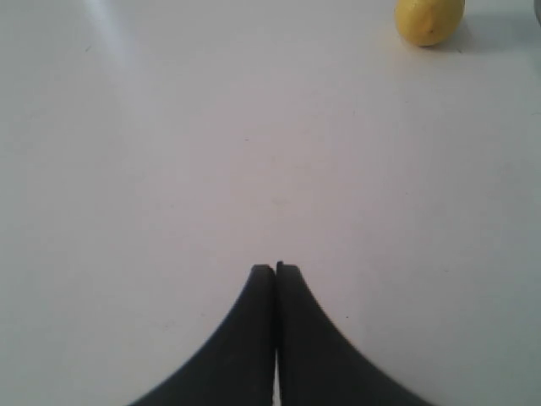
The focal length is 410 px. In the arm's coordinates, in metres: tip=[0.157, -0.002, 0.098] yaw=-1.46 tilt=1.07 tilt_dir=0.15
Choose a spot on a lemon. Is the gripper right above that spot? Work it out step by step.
Lemon: pixel (430, 19)
Where the gripper would land: (287, 394)
Error right in the image ≈ 0.124 m
Error up in the image ≈ 0.268 m
Image right, in the arm's axes = (cos(yaw), sin(yaw)) = (cos(-1.46), sin(-1.46)) = (0.111, -0.994)
Image up, in the arm's axes = (-sin(yaw), cos(yaw)) = (0.994, 0.111)
Move = error right × image right + error up × image up = 0.124 × (0.111, -0.994) + 0.268 × (0.994, 0.111) = (0.280, -0.094) m
Goal = tip + move = (0.157, -0.002) + (0.280, -0.094) = (0.437, -0.096) m
Distance to move = √(0.280² + (-0.094)²) = 0.295 m
Lined up (within 0.02 m)? 0.295 ≥ 0.02, so no
